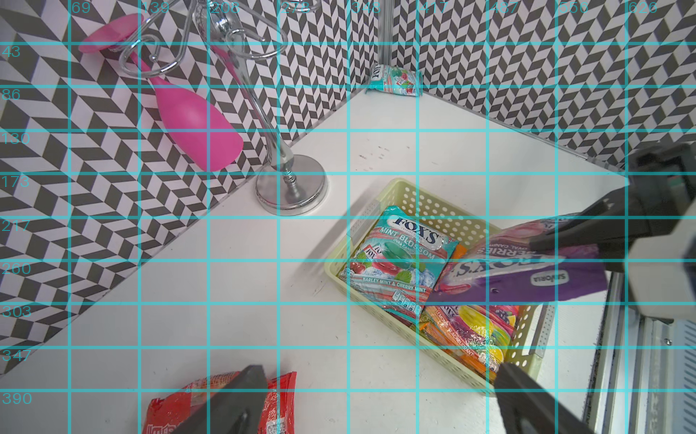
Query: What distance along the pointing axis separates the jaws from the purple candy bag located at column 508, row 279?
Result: Approx. 0.102 meters
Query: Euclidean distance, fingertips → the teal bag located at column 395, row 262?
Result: Approx. 0.285 meters
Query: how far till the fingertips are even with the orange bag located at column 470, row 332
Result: Approx. 0.168 meters
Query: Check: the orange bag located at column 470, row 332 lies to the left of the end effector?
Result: Nope
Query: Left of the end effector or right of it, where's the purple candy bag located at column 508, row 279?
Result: Right
